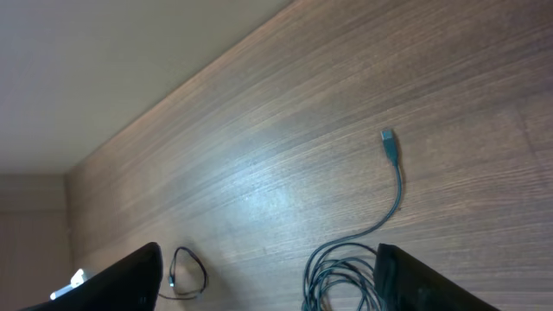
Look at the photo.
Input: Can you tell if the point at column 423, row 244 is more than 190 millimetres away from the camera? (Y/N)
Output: Y
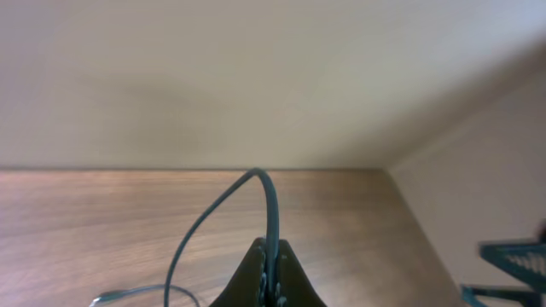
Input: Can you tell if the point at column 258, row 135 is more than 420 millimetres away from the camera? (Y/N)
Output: Y
